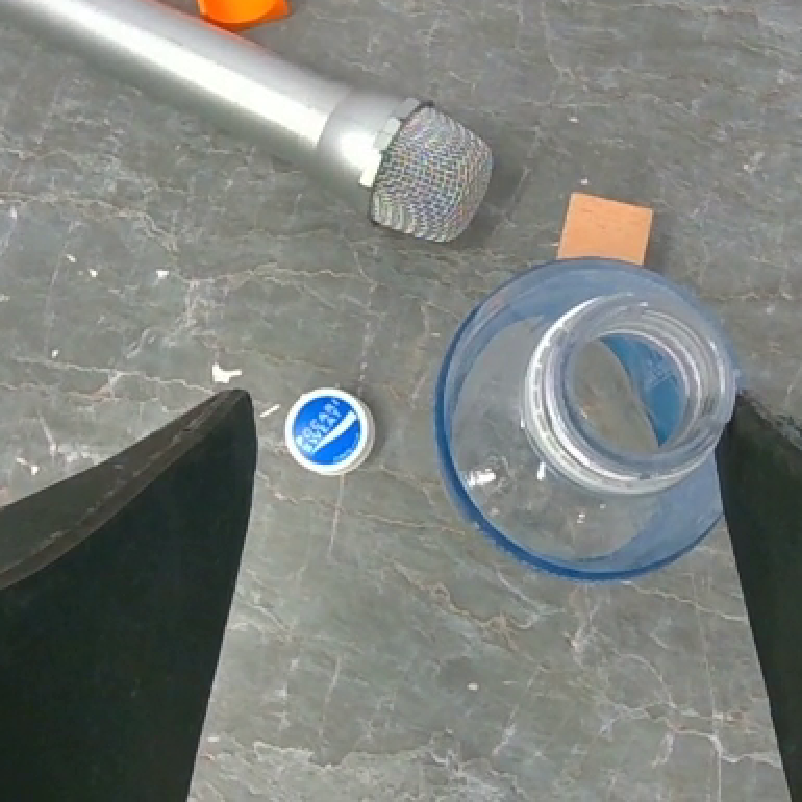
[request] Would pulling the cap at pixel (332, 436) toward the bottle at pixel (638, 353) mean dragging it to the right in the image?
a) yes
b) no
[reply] a) yes
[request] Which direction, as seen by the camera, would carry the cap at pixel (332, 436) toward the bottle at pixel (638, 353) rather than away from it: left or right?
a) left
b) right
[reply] b) right
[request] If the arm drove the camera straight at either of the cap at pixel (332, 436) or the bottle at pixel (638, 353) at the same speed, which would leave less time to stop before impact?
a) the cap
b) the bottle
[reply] b) the bottle
